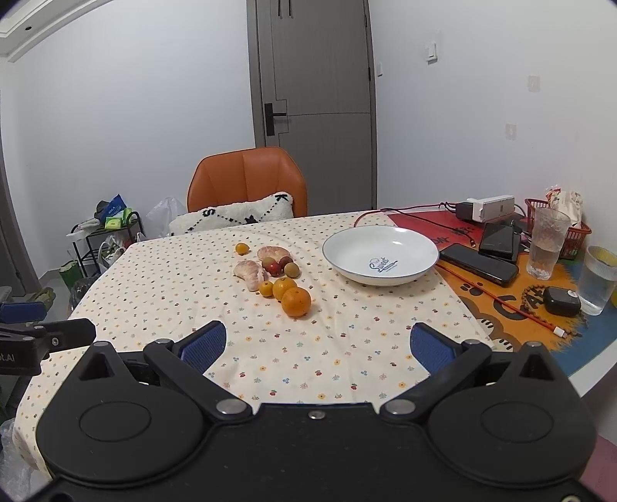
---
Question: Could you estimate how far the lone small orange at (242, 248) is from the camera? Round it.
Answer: 59 cm

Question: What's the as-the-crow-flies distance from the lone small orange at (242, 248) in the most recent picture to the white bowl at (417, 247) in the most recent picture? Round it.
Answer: 35 cm

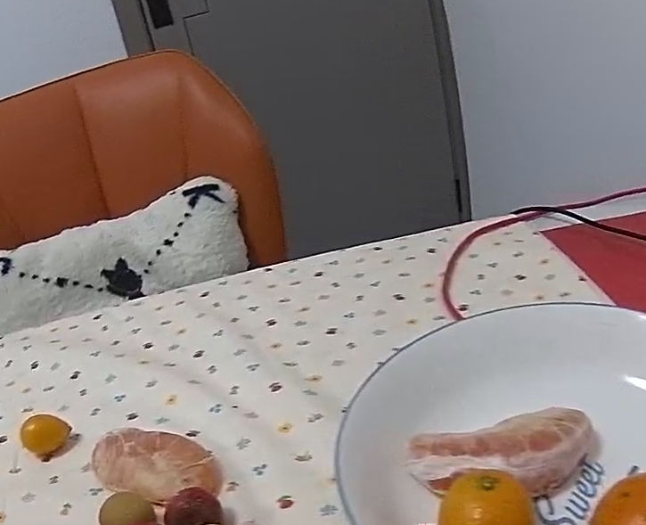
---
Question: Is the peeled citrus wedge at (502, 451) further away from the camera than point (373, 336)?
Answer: nope

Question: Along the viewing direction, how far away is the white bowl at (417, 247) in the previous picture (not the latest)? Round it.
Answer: 52 cm

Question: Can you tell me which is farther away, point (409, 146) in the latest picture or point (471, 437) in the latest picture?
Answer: point (409, 146) in the latest picture

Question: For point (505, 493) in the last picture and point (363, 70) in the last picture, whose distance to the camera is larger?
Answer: point (363, 70) in the last picture

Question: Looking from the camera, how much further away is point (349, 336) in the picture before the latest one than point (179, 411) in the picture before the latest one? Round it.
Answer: 31 cm

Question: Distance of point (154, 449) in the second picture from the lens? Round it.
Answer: 31 cm

